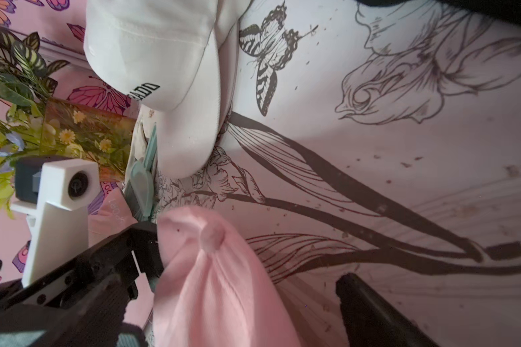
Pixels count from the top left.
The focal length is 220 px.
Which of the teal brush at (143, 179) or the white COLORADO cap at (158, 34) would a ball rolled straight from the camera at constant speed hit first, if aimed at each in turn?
The white COLORADO cap
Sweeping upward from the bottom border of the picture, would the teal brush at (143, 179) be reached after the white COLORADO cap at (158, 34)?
No
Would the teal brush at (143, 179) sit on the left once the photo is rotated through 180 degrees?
No
